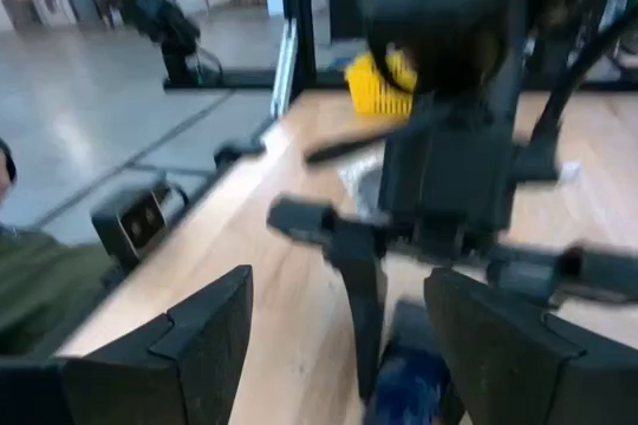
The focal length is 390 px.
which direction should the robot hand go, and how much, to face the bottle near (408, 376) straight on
1.7 inches to the right / 3.2 inches down

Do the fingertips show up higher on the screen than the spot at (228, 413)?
yes

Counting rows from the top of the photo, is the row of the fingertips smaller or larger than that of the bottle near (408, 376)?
smaller

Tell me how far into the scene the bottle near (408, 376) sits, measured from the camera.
about 7.3 inches

